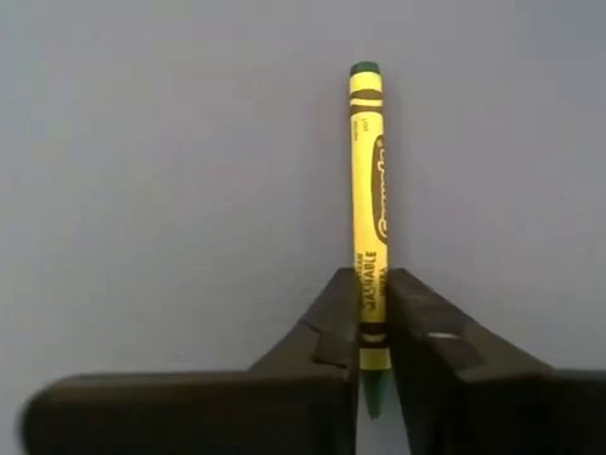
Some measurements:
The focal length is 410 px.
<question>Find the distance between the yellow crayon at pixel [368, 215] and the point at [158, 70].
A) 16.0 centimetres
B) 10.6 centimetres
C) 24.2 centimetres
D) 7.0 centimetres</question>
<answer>D) 7.0 centimetres</answer>
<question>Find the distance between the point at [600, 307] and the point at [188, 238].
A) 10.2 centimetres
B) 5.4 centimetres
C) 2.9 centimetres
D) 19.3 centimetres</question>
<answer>A) 10.2 centimetres</answer>
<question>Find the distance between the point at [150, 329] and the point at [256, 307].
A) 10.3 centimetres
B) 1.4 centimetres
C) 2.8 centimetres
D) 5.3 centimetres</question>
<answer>C) 2.8 centimetres</answer>
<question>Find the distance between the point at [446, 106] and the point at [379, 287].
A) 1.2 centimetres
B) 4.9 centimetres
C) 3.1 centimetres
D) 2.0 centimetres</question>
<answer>B) 4.9 centimetres</answer>
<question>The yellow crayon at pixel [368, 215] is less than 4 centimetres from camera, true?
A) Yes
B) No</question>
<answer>B) No</answer>
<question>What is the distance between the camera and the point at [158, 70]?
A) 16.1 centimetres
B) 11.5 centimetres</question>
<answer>B) 11.5 centimetres</answer>
